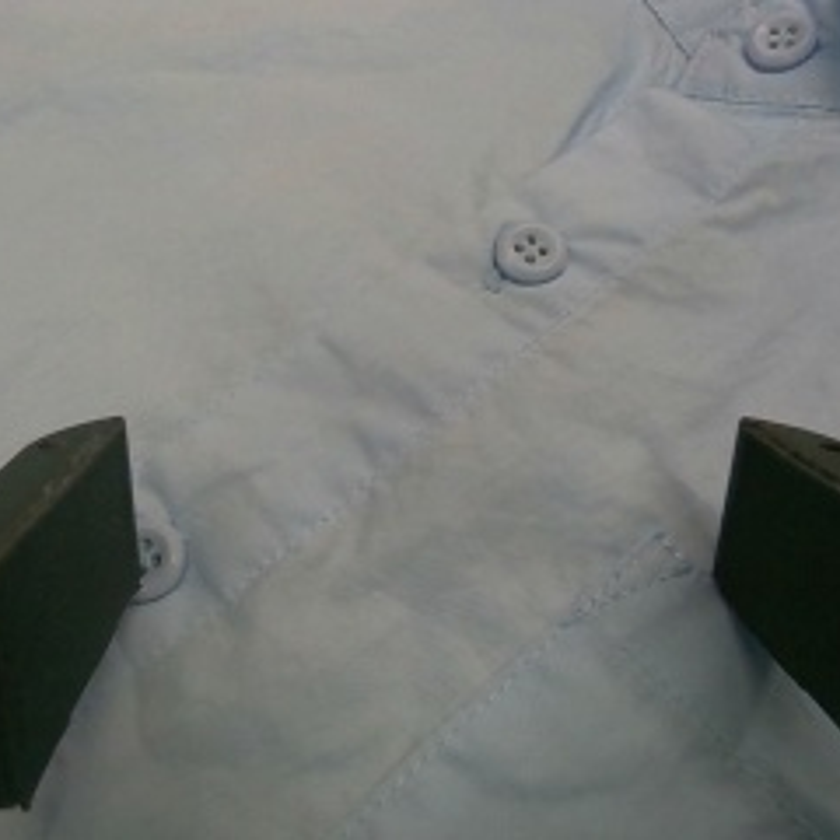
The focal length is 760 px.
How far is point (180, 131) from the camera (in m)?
0.152
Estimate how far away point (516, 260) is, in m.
0.124
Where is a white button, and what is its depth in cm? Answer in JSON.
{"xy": [530, 246], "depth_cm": 12.0}
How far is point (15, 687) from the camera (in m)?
0.063
